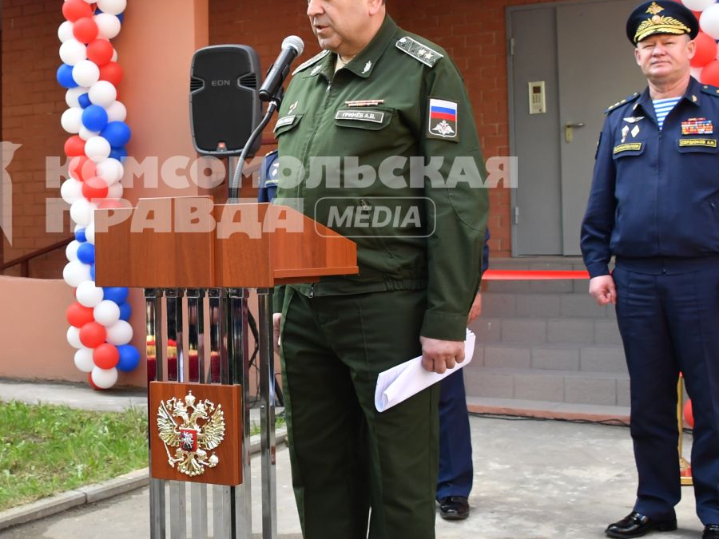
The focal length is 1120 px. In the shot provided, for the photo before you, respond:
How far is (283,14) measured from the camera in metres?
9.82

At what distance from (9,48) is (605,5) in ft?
19.0

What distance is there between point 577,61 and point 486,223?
24.1 ft

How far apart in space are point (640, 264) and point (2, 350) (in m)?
5.86

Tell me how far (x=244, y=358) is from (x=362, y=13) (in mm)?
1100

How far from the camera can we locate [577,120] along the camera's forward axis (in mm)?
10056

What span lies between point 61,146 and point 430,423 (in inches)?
346

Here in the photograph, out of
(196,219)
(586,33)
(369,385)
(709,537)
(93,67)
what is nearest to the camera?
(196,219)

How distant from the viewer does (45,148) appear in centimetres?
1117

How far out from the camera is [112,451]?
5915 mm

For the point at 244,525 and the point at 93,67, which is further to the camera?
the point at 93,67

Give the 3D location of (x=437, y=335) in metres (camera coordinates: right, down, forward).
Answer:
(0.19, 0.17, 2.92)

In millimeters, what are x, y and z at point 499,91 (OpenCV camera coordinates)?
(1249, -1610, 10227)

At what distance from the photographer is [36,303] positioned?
868cm

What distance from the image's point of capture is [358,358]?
2995 mm

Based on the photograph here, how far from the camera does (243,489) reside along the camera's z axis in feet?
8.13

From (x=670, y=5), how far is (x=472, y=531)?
2202 mm

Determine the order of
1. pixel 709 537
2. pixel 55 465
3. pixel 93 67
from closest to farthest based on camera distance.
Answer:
pixel 709 537 → pixel 55 465 → pixel 93 67

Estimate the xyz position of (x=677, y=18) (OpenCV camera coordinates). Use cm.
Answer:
(121, -97, 445)

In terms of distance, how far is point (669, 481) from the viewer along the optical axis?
4.62 m

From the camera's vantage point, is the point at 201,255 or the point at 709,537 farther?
the point at 709,537

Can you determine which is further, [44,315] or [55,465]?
[44,315]

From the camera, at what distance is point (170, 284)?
2.33 meters
